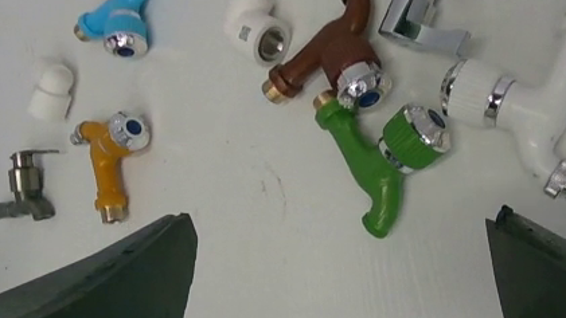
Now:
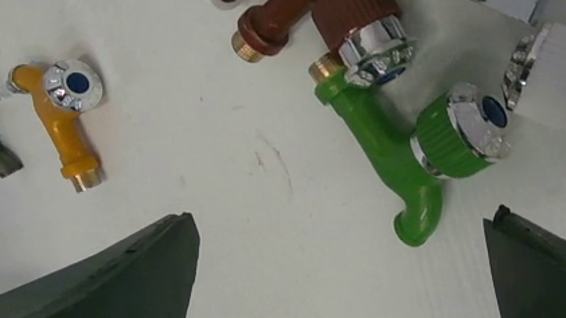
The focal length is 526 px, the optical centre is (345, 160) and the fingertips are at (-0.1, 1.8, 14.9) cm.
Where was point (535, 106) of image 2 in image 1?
[459, 103]
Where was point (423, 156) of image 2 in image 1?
[387, 150]
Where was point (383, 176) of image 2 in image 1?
[357, 177]
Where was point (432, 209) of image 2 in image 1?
[392, 201]
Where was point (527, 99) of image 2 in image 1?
[453, 99]
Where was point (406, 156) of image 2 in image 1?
[375, 158]
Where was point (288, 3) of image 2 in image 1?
[307, 56]
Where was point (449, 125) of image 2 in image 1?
[406, 123]
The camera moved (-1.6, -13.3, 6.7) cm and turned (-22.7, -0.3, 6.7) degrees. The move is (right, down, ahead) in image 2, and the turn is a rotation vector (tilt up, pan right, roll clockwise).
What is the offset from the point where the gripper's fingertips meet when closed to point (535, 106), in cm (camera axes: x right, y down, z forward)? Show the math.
In image 1: (459, 103)
Lens distortion: small
Without the rotation = (459, 103) rotated by (22.7, 0.3, -6.7) degrees = (456, -146)
Shift in y = -146 - 106 = -252 px
Pixels from centre = -146 - 160 = -306 px
Depth = (focal length · move down - pixels from centre · move ahead) / shift = (526 · (-13.3) - (-306) · 6.7) / (-252) = (-6995.8 - (-2050.2)) / (-252) = -4945.6 / (-252) = 19.6 cm
Right of the camera = (x - centre x) · depth / focal length = (535 - 345) · 19.6 / 526 = 7.1 cm
Down from the camera = (y - centre y) · depth / focal length = (106 - 160) · 19.6 / 526 = -2.0 cm
Offset = (right, down, depth) - fingertips = (7.1, -2.0, 19.6) - (-0.1, 1.8, 14.9) = (7.2, -3.8, 4.7) cm
Would the fingertips close on that exact spot? no
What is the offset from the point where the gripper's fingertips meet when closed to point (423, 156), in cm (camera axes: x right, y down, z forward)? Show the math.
In image 1: (387, 150)
Lens distortion: small
Without the rotation = (387, 150) rotated by (22.7, 0.3, -6.7) degrees = (379, -77)
Shift in y = -77 - 156 = -233 px
Pixels from centre = -77 - 160 = -237 px
Depth = (focal length · move down - pixels from centre · move ahead) / shift = (526 · (-13.3) - (-237) · 6.7) / (-233) = (-6995.8 - (-1587.9)) / (-233) = -5407.9 / (-233) = 23.2 cm
Right of the camera = (x - centre x) · depth / focal length = (423 - 345) · 23.2 / 526 = 3.4 cm
Down from the camera = (y - centre y) · depth / focal length = (156 - 160) · 23.2 / 526 = -0.2 cm
Offset = (right, down, depth) - fingertips = (3.4, -0.2, 23.2) - (-0.1, 1.8, 14.9) = (3.5, -2.0, 8.3) cm
Would the fingertips close on that exact spot? no
